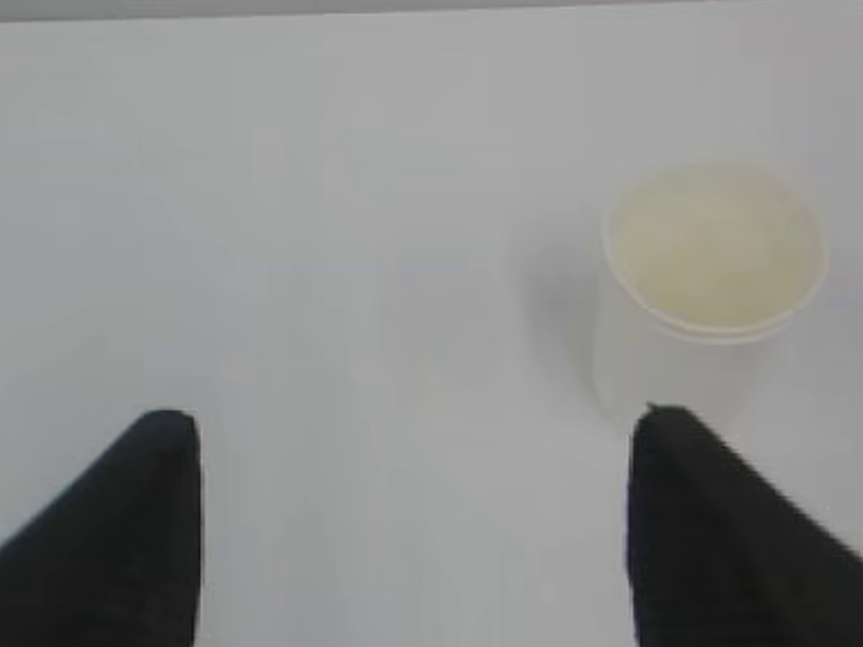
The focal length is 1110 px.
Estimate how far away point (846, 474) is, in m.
0.393
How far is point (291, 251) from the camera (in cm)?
45.7
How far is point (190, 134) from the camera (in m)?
0.502
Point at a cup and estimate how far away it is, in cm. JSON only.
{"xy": [715, 249], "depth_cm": 37.1}
